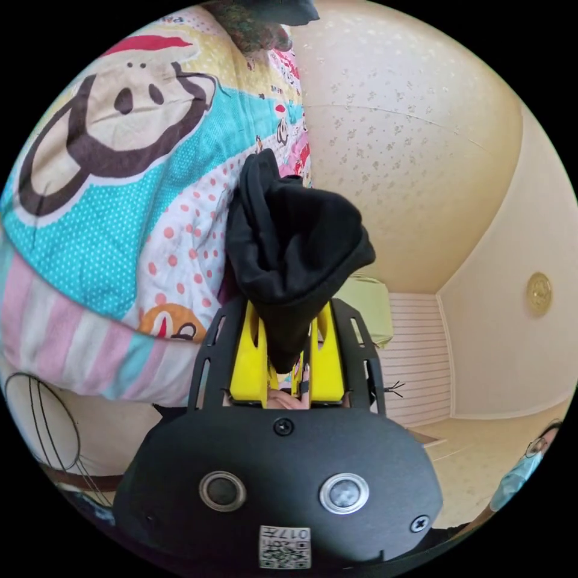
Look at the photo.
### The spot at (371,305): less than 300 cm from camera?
yes

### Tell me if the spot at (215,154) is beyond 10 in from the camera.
no

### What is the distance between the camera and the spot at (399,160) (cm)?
95.4 cm

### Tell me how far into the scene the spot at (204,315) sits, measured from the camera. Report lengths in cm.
13.9 cm

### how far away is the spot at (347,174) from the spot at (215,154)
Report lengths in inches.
57.9 in

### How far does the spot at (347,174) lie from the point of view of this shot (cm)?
119.3 cm

